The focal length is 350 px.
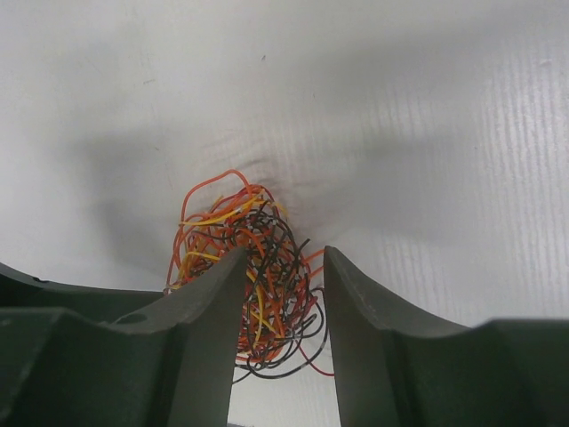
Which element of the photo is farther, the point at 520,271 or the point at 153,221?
the point at 153,221

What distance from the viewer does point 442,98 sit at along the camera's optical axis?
166mm

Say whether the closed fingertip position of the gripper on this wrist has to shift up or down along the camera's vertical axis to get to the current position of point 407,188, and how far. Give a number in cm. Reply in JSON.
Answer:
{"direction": "up", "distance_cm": 3.2}

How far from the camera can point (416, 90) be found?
17.0 cm

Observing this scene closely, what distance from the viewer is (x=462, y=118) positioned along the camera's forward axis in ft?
0.54

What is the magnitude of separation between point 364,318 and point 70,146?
29.4 centimetres

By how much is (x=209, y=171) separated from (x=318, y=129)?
0.08 m

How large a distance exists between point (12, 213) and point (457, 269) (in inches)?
15.37

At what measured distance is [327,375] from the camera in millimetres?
238

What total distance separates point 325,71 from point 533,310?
16.3 cm

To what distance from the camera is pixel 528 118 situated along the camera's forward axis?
0.506ft

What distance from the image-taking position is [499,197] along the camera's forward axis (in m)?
0.17

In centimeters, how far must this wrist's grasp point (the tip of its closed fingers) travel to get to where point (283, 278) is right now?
5.3

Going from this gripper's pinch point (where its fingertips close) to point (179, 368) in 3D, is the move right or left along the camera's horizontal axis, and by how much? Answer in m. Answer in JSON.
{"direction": "left", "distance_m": 0.017}

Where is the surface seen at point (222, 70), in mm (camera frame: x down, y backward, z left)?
(-88, -210, 40)

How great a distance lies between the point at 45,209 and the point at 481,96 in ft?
1.15

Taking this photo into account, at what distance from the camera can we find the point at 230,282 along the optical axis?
0.11 m

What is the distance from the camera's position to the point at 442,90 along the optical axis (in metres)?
0.17

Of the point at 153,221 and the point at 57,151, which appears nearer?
the point at 153,221

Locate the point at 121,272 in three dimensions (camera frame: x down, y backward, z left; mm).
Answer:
(48, -291, 142)

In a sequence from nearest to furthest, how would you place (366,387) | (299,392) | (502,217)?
(366,387)
(502,217)
(299,392)

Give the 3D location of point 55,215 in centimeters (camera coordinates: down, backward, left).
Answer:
(0.0, -30.9, 21.1)

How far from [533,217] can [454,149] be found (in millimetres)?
48

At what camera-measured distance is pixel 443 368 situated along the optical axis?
42mm

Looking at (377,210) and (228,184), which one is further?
(228,184)

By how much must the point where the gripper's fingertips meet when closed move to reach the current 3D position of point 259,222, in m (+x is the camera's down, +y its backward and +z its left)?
(-0.013, -0.056, 0.016)

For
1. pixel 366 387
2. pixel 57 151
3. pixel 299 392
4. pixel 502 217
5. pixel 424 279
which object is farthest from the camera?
pixel 57 151
